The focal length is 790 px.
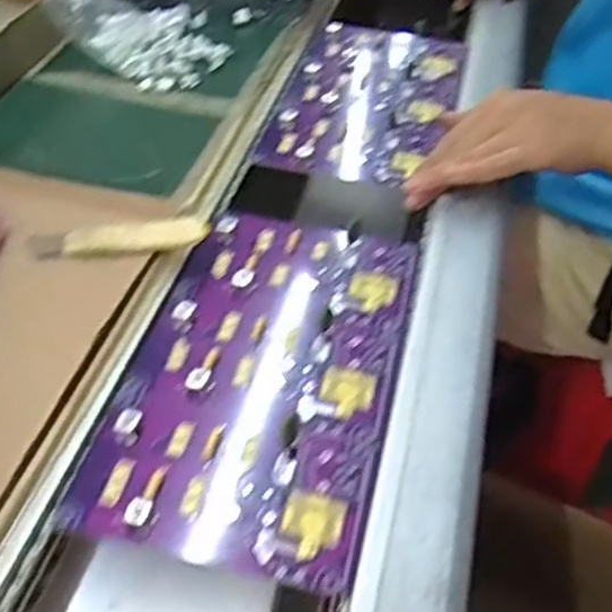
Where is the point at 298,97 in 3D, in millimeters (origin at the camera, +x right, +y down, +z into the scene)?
(-7, -177, 670)

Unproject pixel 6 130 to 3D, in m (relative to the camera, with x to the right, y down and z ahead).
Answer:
(-0.230, -0.135, 0.609)

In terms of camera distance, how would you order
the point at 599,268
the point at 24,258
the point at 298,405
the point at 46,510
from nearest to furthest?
the point at 46,510, the point at 298,405, the point at 24,258, the point at 599,268

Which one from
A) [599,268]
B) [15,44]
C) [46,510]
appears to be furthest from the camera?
[599,268]

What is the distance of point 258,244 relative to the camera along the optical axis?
0.522 m

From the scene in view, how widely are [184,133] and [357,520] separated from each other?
0.338 metres

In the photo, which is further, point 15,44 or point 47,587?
point 15,44

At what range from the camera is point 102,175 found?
1.870 ft

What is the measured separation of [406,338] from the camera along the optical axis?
18.12 inches

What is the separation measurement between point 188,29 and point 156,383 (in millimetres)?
416

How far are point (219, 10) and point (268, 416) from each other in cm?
47.3

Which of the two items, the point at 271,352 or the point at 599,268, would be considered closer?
the point at 271,352

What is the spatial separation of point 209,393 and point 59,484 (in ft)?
0.293

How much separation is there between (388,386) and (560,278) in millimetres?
430

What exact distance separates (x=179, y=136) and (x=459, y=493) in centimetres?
34.6

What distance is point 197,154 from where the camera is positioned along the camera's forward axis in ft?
1.880

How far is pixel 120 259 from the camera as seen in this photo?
487mm

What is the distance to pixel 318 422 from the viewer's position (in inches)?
16.46

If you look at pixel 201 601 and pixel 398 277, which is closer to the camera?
pixel 201 601

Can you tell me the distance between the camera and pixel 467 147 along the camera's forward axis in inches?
21.74

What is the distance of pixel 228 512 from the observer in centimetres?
38.1

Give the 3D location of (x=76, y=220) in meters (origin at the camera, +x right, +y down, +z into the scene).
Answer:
(-0.147, -0.055, 0.508)

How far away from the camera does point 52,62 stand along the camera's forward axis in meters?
0.656
